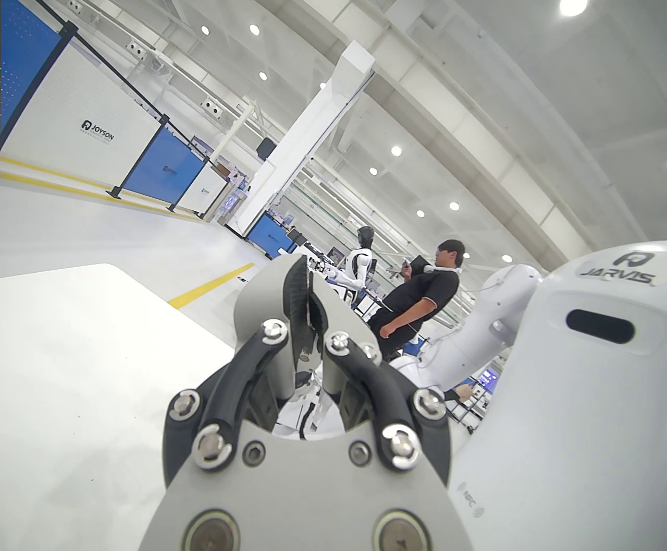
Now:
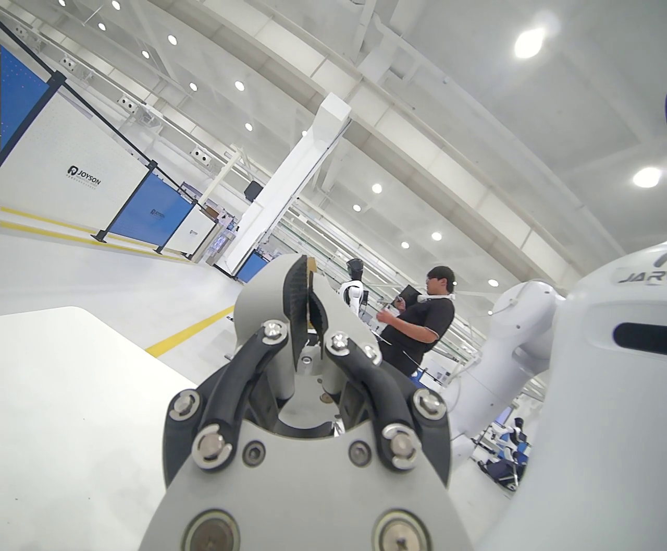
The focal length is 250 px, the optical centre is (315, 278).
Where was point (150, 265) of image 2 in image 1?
[163, 223]
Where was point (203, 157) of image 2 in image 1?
[214, 109]
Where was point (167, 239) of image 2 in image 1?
[179, 197]
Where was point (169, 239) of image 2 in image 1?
[181, 197]
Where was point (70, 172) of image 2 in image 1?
[84, 127]
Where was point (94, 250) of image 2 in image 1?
[109, 206]
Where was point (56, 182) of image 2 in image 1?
[71, 137]
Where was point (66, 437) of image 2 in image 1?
[110, 376]
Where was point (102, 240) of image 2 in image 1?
[117, 196]
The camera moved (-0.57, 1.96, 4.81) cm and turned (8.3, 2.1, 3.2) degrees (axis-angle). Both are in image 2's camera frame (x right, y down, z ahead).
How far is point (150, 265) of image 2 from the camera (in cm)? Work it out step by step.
Match in image 1: (163, 223)
Lens distortion: small
Corrected for the turn = (163, 223) rotated by (-8.3, -2.1, -3.2) degrees = (151, 268)
Parallax in y = 268 − 265 = 3 px, too small to triangulate
Estimated depth ≈ 322.9 cm
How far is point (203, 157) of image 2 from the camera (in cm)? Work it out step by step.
Match in image 1: (214, 109)
Lens distortion: small
Corrected for the turn = (214, 109) rotated by (-8.3, -2.1, -3.2) degrees = (204, 161)
Parallax in y = 161 − 157 = 4 px, too small to triangulate
Estimated depth ≈ 625.3 cm
